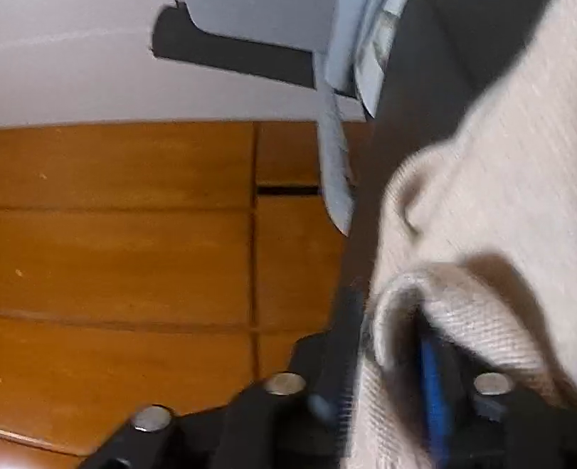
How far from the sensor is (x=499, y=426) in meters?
0.075

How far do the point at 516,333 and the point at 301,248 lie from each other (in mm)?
1242

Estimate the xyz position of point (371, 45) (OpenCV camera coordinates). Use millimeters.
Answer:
(130, -312, 663)

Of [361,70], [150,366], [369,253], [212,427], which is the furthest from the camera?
[150,366]

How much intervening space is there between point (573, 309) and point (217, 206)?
1355 millimetres

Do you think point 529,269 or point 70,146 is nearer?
point 529,269

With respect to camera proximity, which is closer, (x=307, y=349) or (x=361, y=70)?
(x=307, y=349)

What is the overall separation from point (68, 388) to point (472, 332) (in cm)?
130.1

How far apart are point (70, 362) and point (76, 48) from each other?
3.197 feet

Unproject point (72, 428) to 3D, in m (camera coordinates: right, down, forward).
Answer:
(-0.641, 0.557, 1.050)

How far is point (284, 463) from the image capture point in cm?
7.5

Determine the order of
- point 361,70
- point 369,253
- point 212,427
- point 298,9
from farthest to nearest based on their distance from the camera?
point 298,9, point 361,70, point 369,253, point 212,427

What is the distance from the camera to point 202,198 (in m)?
1.412

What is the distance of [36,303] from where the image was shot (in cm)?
122.0

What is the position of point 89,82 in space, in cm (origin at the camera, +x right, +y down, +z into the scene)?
(-74.3, -50.5, 139.0)

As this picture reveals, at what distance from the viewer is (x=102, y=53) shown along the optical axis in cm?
128.3

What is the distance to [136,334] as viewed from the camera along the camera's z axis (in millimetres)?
1197

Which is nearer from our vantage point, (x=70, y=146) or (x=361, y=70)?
(x=361, y=70)

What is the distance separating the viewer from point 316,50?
0.969 metres

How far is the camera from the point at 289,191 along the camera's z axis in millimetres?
1425

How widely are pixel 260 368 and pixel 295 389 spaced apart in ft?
3.694

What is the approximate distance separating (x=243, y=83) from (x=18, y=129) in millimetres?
1010

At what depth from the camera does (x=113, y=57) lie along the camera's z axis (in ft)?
4.271
